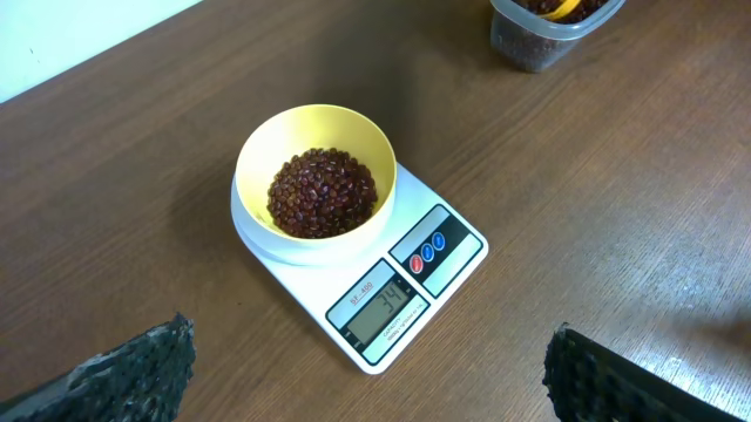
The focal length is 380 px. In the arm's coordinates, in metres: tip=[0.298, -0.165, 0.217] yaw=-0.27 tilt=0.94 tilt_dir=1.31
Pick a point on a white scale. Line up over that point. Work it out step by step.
White scale: pixel (373, 297)
Spot straight below the gripper: (375, 389)
Gap right in the image ≈ -0.002 m
Gap up in the image ≈ 0.068 m
Image right, in the arm's axes = (cos(yaw), sin(yaw)) = (cos(-0.27), sin(-0.27)) = (0.964, -0.267)
Image up, in the arm's axes = (-sin(yaw), cos(yaw)) = (0.267, 0.964)
Move = gap right * image right + gap up * image up = -0.002 * (0.964, -0.267) + 0.068 * (0.267, 0.964) = (0.016, 0.066) m
Target = tip + move = (0.298, -0.165) + (0.016, 0.066) = (0.314, -0.099) m
Distance to move = sqrt(0.016^2 + 0.066^2) = 0.068 m
Lined up before the move (within 0.02 m)? 0.068 >= 0.02, so no
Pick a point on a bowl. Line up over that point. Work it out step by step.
Bowl: pixel (326, 127)
Spot straight below the gripper: (375, 389)
Gap right in the image ≈ -0.044 m
Gap up in the image ≈ 0.199 m
Image right, in the arm's axes = (cos(yaw), sin(yaw)) = (cos(-0.27), sin(-0.27)) = (0.964, -0.267)
Image up, in the arm's axes = (-sin(yaw), cos(yaw)) = (0.267, 0.964)
Move = gap right * image right + gap up * image up = -0.044 * (0.964, -0.267) + 0.199 * (0.267, 0.964) = (0.011, 0.204) m
Target = tip + move = (0.298, -0.165) + (0.011, 0.204) = (0.309, 0.039) m
Distance to move = sqrt(0.011^2 + 0.204^2) = 0.204 m
Lined up before the move (within 0.02 m)? 0.204 >= 0.02, so no
